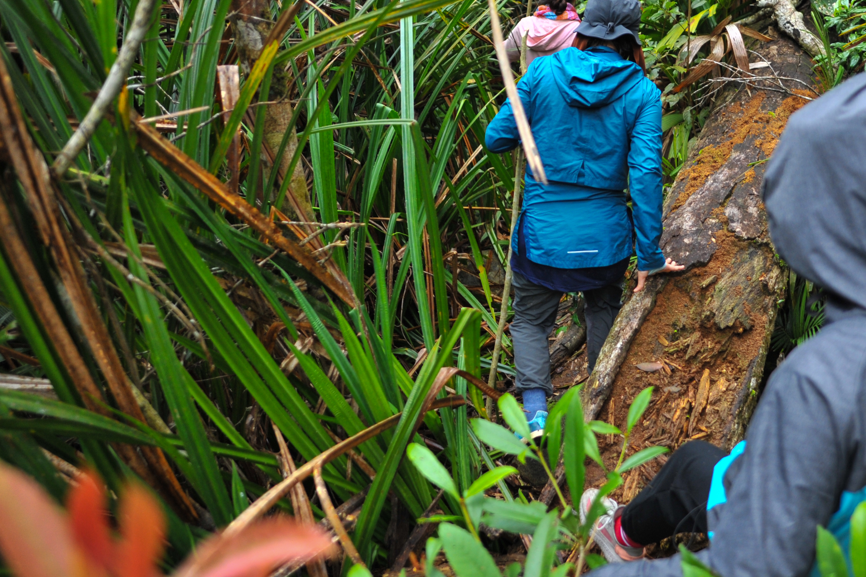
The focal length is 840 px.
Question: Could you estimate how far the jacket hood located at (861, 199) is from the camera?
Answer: Approximately 1.21 metres.

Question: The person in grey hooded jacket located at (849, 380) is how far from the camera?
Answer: 1.18 metres or so.

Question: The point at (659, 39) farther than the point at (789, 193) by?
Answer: It's 2.53 metres farther away.

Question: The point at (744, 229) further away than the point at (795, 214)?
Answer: yep

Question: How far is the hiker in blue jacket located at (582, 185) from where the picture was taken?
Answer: Roughly 2.95 metres.

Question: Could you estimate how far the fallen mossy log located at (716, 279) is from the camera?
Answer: Roughly 2.69 metres.

